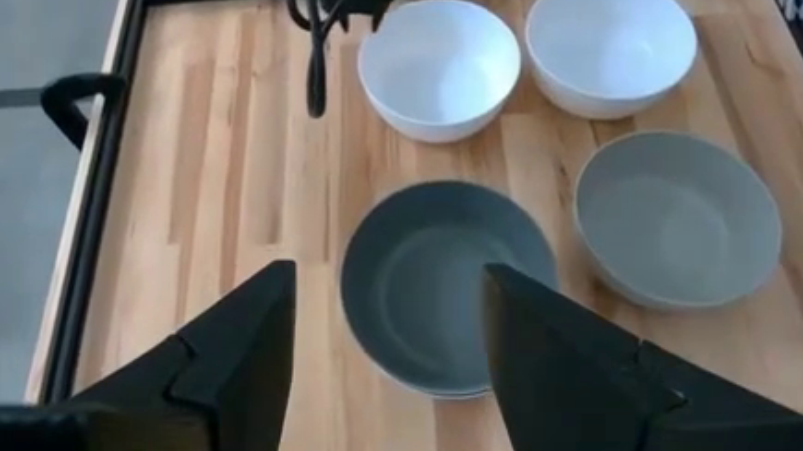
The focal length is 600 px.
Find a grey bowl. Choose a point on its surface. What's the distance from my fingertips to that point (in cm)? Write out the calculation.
Where the fingertips would meet: at (398, 292), depth: about 11.0 cm
Grey bowl: at (443, 228), depth: about 50.6 cm
Forward = object depth - fingertip depth = 50.6 - 11.0 = 39.6 cm
Right of the fingertips: about 7.5 cm
Down from the fingertips: about 1.5 cm
Straight-line distance = sqrt(forward^2 + right^2 + down^2) = sqrt(39.6^2 + 7.5^2 + 1.5^2) = 40.3 cm
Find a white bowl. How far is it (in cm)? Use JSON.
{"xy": [608, 28], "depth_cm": 63.0}
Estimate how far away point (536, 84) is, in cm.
61.7
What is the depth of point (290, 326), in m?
0.095
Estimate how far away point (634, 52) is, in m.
0.618
